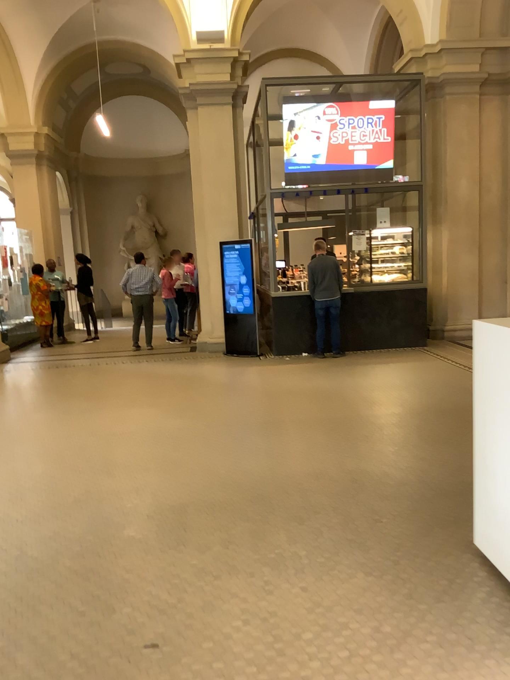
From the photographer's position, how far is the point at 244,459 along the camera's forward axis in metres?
4.21

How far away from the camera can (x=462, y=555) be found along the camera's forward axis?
2775 mm

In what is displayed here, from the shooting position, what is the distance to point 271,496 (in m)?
3.54

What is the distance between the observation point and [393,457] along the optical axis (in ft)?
13.5

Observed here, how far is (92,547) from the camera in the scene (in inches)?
119

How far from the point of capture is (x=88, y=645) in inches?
88.3

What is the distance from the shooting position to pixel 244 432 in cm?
483

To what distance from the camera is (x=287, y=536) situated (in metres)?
3.03

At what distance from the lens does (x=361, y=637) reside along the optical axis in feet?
7.25

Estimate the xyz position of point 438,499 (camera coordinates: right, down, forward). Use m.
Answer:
(1.09, 0.97, 3.39)

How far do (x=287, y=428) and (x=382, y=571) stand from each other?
2301 millimetres

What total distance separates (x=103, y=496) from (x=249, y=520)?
1.05 m

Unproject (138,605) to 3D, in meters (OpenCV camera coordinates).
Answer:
(-0.52, 1.18, 2.48)

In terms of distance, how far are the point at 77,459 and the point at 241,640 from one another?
2.54m

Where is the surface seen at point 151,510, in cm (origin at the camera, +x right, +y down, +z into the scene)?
(-63, 104, 343)

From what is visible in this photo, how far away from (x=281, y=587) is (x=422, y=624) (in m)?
0.63
